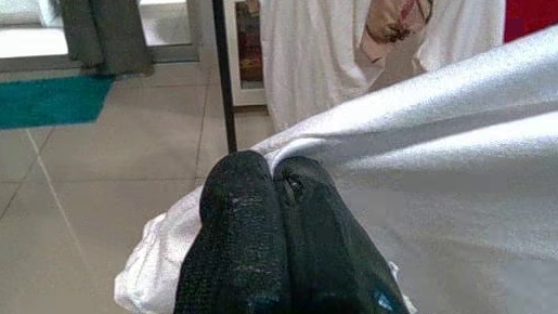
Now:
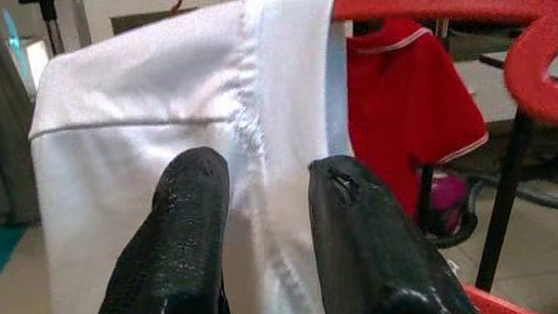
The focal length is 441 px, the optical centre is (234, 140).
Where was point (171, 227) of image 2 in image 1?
on the gripper
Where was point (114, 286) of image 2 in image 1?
on the gripper
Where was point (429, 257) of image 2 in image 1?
on the gripper
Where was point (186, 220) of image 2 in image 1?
on the gripper
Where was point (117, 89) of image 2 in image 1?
out of view
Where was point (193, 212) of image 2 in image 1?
on the gripper
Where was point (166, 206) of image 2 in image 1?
on the gripper
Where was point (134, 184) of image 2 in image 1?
out of view
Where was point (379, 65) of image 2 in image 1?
out of view
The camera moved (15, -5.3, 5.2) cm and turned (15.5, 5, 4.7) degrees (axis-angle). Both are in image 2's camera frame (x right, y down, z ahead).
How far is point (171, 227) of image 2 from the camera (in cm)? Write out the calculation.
Match in image 1: it moves with the camera, so can't triangulate
Depth ≈ 6.9 cm
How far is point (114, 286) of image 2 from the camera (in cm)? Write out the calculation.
Match in image 1: it moves with the camera, so can't triangulate
Depth ≈ 6.4 cm
